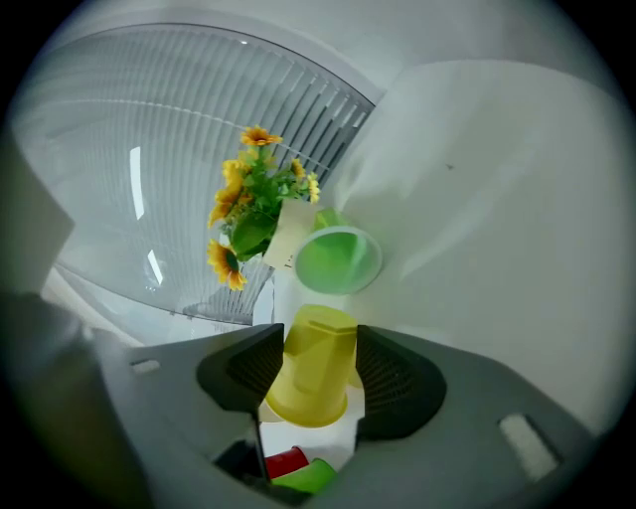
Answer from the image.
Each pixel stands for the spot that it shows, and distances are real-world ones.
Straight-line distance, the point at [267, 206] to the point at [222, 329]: 1051 millimeters.
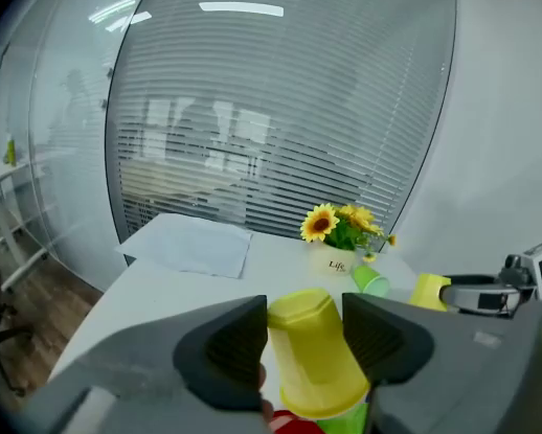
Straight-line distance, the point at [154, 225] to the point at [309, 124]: 503 millimeters.
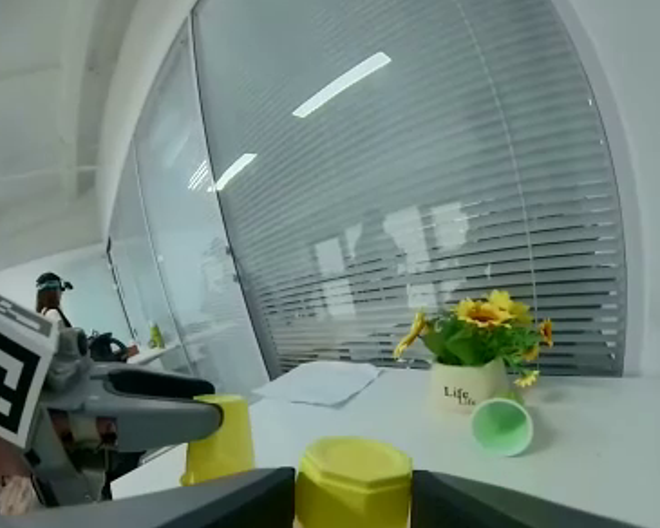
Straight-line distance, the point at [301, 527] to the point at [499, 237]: 512 millimeters.
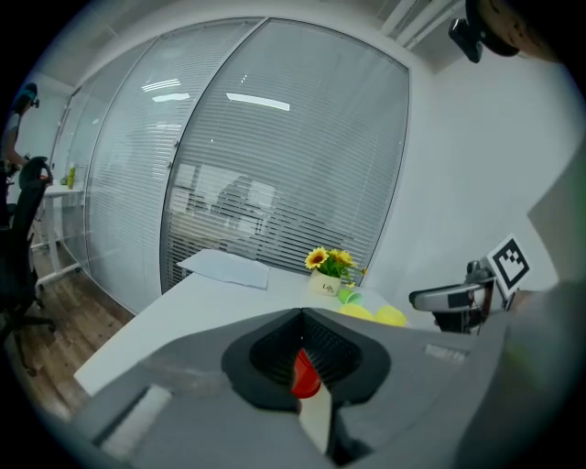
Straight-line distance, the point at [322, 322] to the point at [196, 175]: 721 millimeters.
